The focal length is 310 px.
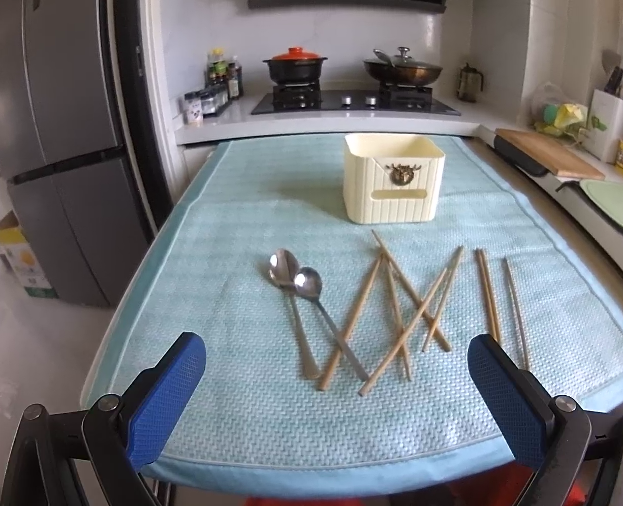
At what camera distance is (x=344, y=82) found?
1359mm

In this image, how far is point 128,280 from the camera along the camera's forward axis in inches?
49.11

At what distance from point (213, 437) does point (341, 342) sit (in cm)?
17.8

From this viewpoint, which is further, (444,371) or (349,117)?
(349,117)

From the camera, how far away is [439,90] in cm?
135.0

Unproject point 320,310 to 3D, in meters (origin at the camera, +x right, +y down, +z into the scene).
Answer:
(0.011, 0.072, 0.390)

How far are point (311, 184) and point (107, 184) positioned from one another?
0.812 meters

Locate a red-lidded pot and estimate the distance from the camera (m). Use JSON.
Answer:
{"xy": [294, 66], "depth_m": 1.020}

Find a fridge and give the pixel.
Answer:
[48,113]

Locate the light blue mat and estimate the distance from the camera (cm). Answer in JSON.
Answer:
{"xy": [246, 408], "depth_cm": 29.0}

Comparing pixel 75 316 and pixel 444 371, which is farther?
pixel 75 316

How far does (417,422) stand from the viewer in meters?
0.265

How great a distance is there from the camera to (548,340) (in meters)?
0.316

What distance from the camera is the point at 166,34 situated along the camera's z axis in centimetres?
76.0

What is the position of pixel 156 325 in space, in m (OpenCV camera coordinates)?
(-0.211, 0.098, 0.380)

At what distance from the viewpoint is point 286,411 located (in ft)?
0.948

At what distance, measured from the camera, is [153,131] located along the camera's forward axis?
2.815 ft

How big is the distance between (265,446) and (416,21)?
5.438 ft

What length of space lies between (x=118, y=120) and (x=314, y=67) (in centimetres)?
74.3

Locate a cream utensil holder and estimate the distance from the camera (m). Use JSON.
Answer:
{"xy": [392, 178], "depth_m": 0.487}

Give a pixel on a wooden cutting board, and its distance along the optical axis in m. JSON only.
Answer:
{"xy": [549, 154], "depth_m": 0.638}

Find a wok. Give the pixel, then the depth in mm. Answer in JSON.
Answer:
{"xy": [402, 68], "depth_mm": 966}
